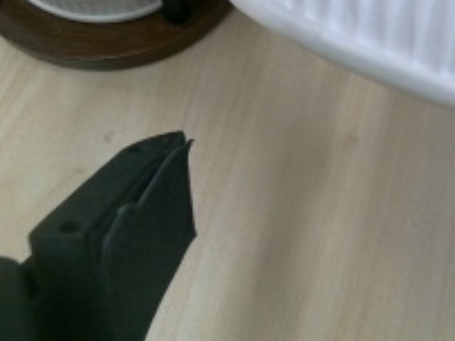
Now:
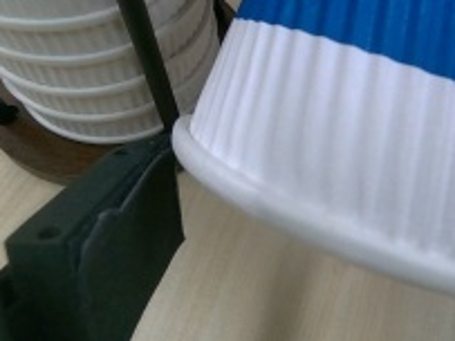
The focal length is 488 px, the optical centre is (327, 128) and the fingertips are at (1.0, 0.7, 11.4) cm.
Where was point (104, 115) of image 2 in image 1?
out of view
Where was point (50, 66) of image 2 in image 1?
out of view
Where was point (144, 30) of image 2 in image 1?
out of view
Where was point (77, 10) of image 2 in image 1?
out of view
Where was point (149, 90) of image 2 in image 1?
out of view
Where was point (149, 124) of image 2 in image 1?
[146, 1]
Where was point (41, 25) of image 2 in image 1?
out of view
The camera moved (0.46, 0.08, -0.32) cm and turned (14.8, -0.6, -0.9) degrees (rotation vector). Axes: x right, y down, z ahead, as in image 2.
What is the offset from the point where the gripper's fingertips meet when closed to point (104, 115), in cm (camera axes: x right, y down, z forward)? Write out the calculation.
Same point in image 1: out of view, so can't triangulate
Depth ~ 16.3 cm
Right of the camera = (x - centre x) * depth / focal length = (104 - 327) * 16.3 / 488 = -7.4 cm
Down from the camera = (y - centre y) * depth / focal length = (115 - 128) * 16.3 / 488 = -0.4 cm
Offset = (right, down, depth) - fingertips = (-7.4, -0.4, 16.3) - (1.0, 0.7, 11.4) = (-8.4, -1.1, 4.9) cm
Between the fingers? no
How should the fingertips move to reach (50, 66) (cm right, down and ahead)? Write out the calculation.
Same point in image 1: out of view, so can't triangulate
Depth ~ 14.0 cm
Right of the camera = (x - centre x) * depth / focal length = (50 - 327) * 14.0 / 488 = -7.9 cm
Down from the camera = (y - centre y) * depth / focal length = (66 - 128) * 14.0 / 488 = -1.8 cm
Offset = (right, down, depth) - fingertips = (-7.9, -1.8, 14.0) - (1.0, 0.7, 11.4) = (-8.9, -2.5, 2.6) cm
Between the fingers? no
